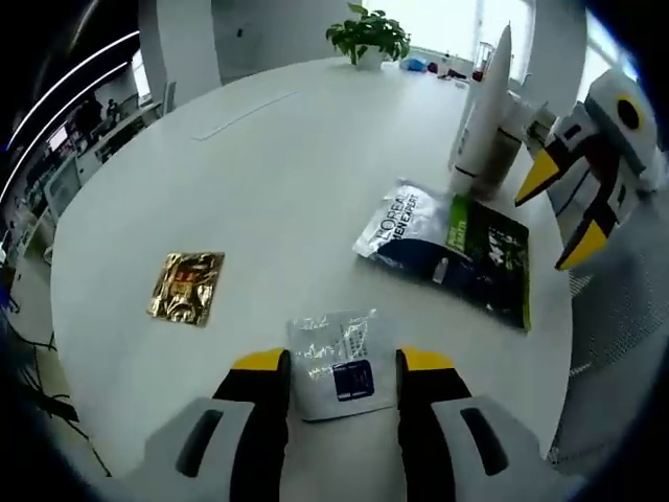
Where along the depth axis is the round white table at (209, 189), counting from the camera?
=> 0.218 m
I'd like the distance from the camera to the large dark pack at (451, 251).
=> 0.159 m
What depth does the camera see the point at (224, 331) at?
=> 0.129 m
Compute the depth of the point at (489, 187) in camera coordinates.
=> 0.189 m
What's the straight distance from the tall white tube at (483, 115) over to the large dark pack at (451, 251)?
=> 0.119 m
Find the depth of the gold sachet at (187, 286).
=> 0.146 m
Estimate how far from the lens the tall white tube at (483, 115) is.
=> 0.126 m
